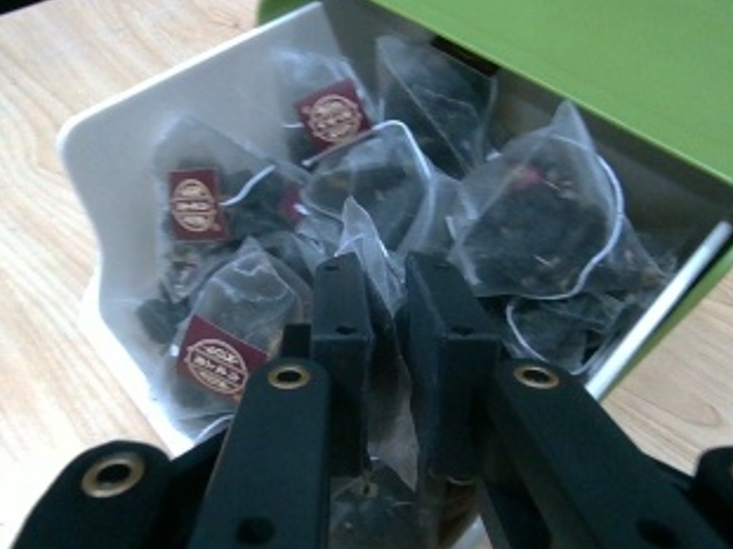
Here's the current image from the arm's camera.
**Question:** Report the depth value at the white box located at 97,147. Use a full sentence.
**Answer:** The z-distance from the camera to the white box located at 97,147 is 13.7 centimetres.

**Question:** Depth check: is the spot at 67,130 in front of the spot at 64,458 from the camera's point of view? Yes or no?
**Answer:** yes

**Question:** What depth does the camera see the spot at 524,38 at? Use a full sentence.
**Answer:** From where the picture was taken, the spot at 524,38 is about 13.9 centimetres away.

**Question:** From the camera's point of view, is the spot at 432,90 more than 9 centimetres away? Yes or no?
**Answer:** yes

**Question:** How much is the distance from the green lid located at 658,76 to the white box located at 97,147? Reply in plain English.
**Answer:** Straight-line distance, the green lid located at 658,76 to the white box located at 97,147: 14.7 centimetres.

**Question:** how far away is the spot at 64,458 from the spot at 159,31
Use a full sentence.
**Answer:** The distance from the spot at 159,31 to the spot at 64,458 is 32.1 centimetres.

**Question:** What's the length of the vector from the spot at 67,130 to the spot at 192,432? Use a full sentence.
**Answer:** As the crow flies, the spot at 67,130 to the spot at 192,432 is 8.5 centimetres.

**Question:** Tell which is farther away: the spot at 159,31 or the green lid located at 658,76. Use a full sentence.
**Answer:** In this photo, of the spot at 159,31 and the green lid located at 658,76, the more distant one is the spot at 159,31.

